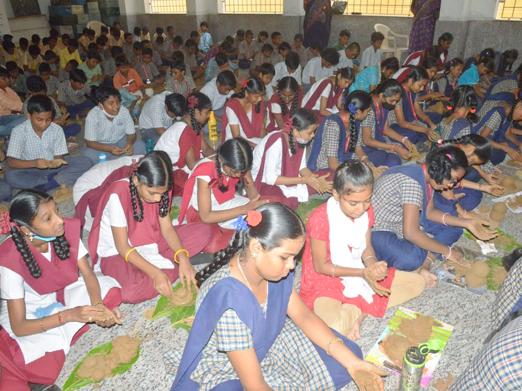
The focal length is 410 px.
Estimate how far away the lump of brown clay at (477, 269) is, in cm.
261.3
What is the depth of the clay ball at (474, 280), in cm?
260.2
